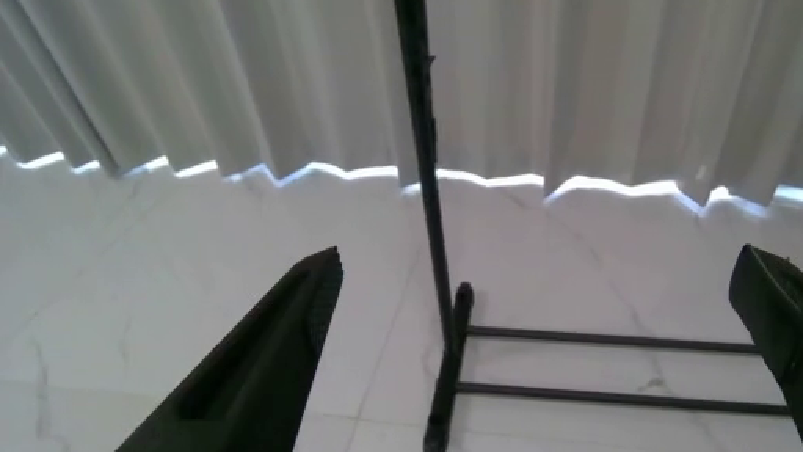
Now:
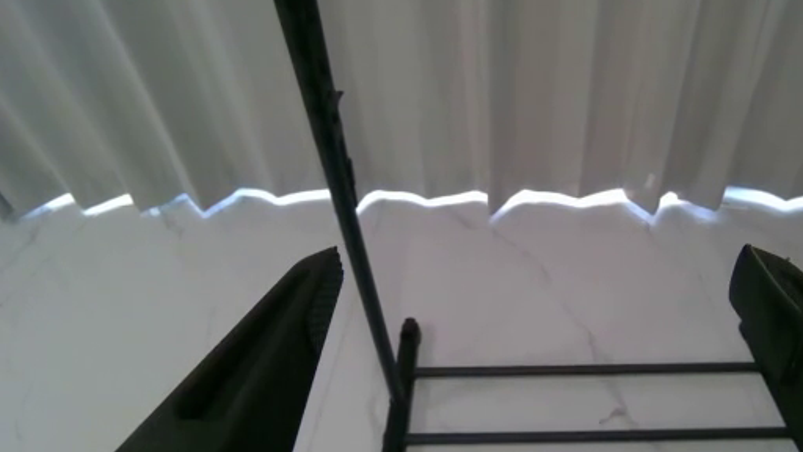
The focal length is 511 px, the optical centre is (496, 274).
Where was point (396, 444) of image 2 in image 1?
[447, 390]
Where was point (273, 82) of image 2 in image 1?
[354, 62]
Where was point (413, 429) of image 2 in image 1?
[463, 378]
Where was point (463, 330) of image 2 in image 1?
[513, 298]
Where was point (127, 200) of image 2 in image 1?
[213, 165]
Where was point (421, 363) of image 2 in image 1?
[473, 322]
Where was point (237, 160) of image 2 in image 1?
[313, 137]
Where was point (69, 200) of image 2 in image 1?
[164, 162]
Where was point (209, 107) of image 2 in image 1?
[294, 83]
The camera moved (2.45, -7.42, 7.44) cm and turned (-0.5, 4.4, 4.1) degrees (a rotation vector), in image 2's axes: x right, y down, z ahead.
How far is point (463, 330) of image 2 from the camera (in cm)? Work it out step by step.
Same point in image 1: (513, 298)
Lens distortion: small
Without the rotation = (513, 298) rotated by (0.5, -4.4, -4.1) degrees = (475, 294)
Disparity in y = 294 − 330 = -36 px
Pixels from centre = 294 − 274 = 20 px
Depth = (focal length × move down − pixels from centre × move ahead) ÷ disparity = (511 × (-7.42) − 20 × 7.44) ÷ (-36) = (-3791.62 − 148.8) ÷ (-36) = -3940.42 ÷ (-36) = 109.5 cm
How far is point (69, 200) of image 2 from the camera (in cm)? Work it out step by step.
Same point in image 1: (164, 162)
Lens distortion: too large to triangulate
Depth by eye ≈ 141.9 cm
